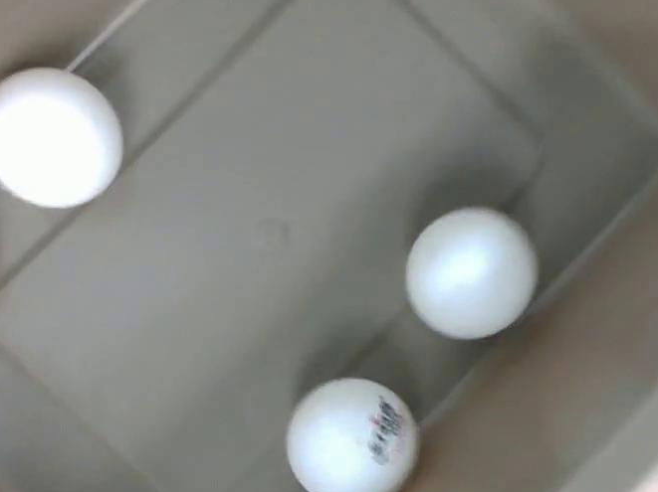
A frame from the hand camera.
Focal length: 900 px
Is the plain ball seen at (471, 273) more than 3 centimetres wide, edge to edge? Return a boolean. true
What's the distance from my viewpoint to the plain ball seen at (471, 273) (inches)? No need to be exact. About 10 inches from the camera.
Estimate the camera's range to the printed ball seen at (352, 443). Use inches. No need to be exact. That's 10 inches.
